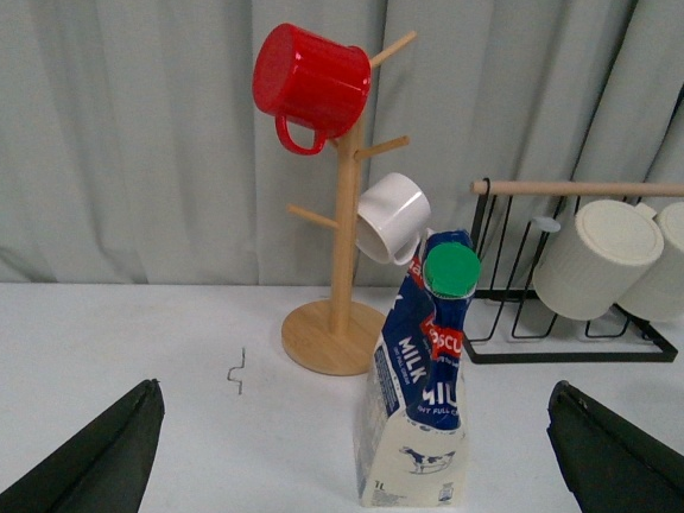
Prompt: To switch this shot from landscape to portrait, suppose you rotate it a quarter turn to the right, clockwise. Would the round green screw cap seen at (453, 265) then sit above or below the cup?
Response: below

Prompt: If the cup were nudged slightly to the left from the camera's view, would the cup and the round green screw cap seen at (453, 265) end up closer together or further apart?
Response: further apart

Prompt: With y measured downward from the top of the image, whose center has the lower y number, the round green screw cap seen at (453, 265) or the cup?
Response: the cup

